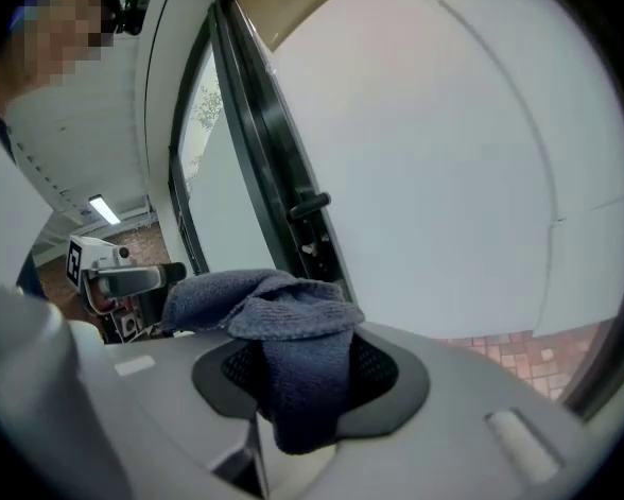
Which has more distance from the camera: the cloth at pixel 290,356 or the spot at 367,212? spot at 367,212
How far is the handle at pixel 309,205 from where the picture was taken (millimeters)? 307
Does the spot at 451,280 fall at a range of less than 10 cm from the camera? no
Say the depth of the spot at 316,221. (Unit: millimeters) 369
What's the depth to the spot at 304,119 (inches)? 11.9
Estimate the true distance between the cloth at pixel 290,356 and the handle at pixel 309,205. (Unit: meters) 0.273
